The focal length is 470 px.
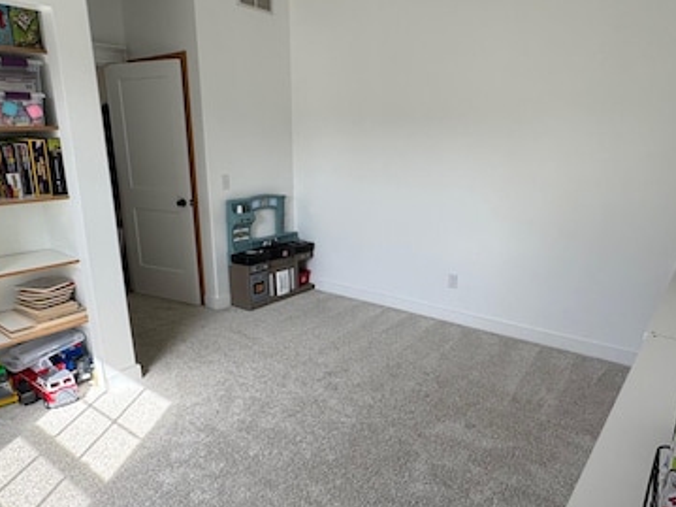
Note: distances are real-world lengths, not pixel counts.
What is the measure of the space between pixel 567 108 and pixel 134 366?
3.23 m

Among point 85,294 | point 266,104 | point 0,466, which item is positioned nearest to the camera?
point 0,466

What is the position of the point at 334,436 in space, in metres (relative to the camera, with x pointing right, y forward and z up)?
(-0.02, 2.37, -0.94)

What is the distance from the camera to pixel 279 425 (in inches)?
97.4

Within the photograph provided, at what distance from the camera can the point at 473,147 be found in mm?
3548

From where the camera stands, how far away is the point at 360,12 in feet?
13.0

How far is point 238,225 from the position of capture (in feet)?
13.9

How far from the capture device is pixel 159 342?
3.52 m

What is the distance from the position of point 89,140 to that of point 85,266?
0.69 meters

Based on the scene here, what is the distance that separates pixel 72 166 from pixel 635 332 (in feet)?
11.6

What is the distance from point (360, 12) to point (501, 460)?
137 inches

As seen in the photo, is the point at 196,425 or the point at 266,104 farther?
the point at 266,104

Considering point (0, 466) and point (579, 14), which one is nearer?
point (0, 466)

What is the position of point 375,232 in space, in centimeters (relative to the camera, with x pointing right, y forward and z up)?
(34, 421, 17)

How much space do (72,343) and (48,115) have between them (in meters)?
1.28

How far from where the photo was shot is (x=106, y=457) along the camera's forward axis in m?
2.23

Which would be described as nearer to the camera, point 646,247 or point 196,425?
point 196,425

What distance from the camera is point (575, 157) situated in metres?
3.12

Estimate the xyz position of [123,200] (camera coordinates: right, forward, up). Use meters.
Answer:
(-2.00, 4.54, 0.47)

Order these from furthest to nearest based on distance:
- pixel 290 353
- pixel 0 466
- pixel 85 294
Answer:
pixel 290 353, pixel 85 294, pixel 0 466

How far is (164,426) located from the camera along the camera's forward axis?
8.09 ft

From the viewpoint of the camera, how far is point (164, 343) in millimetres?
3492

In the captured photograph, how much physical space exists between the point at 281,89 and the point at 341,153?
82 centimetres
